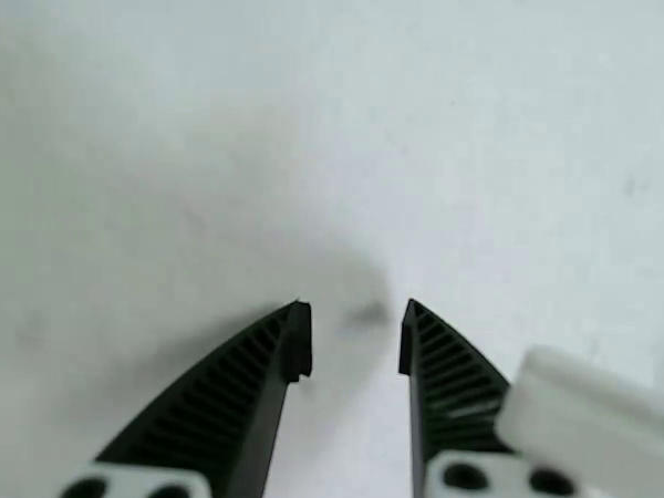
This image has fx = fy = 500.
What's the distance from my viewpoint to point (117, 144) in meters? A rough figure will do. Approx. 0.12 metres.
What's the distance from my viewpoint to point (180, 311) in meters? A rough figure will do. Approx. 0.12 metres.
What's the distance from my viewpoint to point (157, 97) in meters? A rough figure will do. Approx. 0.12 metres.
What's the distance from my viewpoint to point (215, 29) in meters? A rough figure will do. Approx. 0.12 metres.
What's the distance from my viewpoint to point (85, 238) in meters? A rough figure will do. Approx. 0.12 metres.
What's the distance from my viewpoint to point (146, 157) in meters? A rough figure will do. Approx. 0.12 metres.
